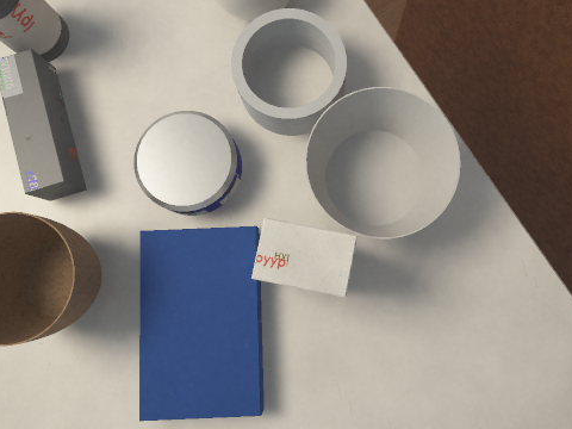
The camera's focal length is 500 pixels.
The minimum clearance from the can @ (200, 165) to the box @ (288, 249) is 0.049 meters.
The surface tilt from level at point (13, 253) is 72°.
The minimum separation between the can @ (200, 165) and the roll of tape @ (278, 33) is 0.025 meters.
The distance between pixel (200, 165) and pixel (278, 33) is 0.133 meters.
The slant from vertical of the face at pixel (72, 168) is 0°.
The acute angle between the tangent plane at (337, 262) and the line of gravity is 90°.
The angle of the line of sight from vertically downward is 8°.
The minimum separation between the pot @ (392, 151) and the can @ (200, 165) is 0.064 meters.
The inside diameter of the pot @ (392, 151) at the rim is 0.114 meters.
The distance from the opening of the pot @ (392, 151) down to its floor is 0.060 meters.
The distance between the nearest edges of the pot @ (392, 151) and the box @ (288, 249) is 0.004 meters.
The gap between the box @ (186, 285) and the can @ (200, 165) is 0.013 meters.
